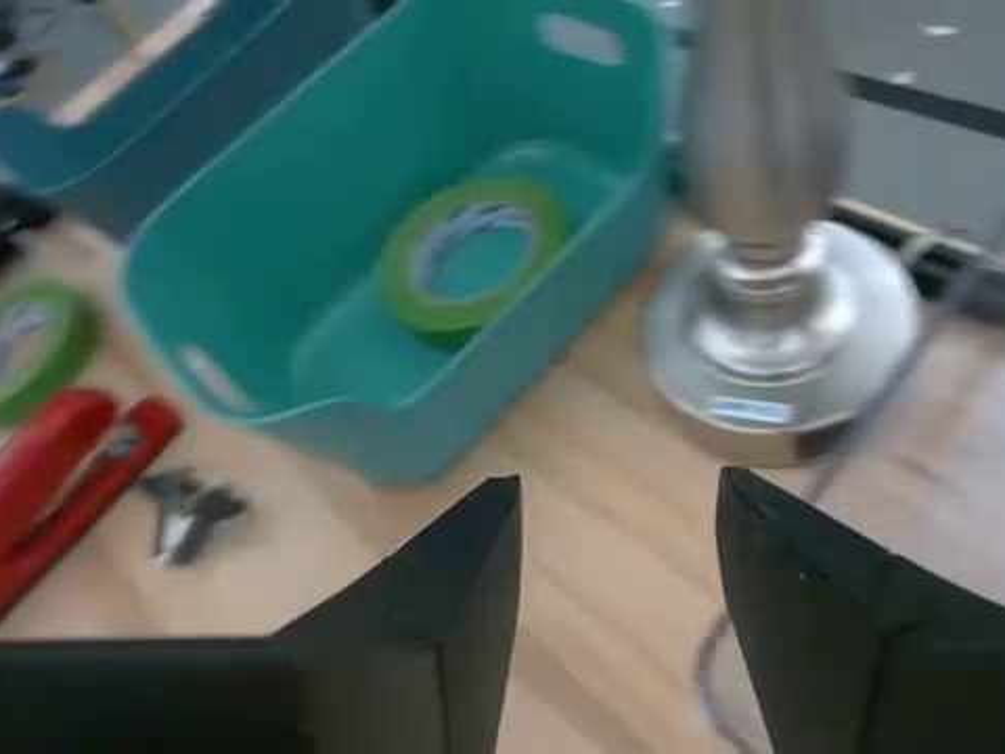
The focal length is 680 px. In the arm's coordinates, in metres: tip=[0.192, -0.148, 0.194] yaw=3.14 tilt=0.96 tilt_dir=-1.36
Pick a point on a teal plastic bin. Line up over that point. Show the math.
Teal plastic bin: at (484, 86)
Going straight down, the gripper lands at: (732, 687)
Error right in the image ~ -0.107 m
Error up in the image ~ 0.353 m
Image right, in the arm's axes = (cos(yaw), sin(yaw)) = (cos(3.14), sin(3.14)) = (-1.000, 0.002)
Image up, in the arm's axes = (-sin(yaw), cos(yaw)) = (-0.002, -1.000)
Move = error right * image right + error up * image up = -0.107 * (-1.000, 0.002) + 0.353 * (-0.002, -1.000) = (0.106, -0.353) m
Target = tip + move = (0.192, -0.148) + (0.106, -0.353) = (0.298, -0.501) m
Length of the move = sqrt(0.106**2 + (-0.353)**2) = 0.369 m
Already lined up (within 0.02 m)? 0.369 >= 0.02, so no
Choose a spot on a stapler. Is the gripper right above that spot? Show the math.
Stapler: at (74, 457)
Going straight down, the gripper lands at: (732, 687)
Error right in the image ~ -0.362 m
Error up in the image ~ 0.131 m
Image right, in the arm's axes = (cos(yaw), sin(yaw)) = (cos(3.14), sin(3.14)) = (-1.000, 0.002)
Image up, in the arm's axes = (-sin(yaw), cos(yaw)) = (-0.002, -1.000)
Move = error right * image right + error up * image up = -0.362 * (-1.000, 0.002) + 0.131 * (-0.002, -1.000) = (0.362, -0.132) m
Target = tip + move = (0.192, -0.148) + (0.362, -0.132) = (0.554, -0.280) m
Length of the move = sqrt(0.362**2 + (-0.132)**2) = 0.385 m
Lined up (within 0.02 m)? 0.385 >= 0.02, so no
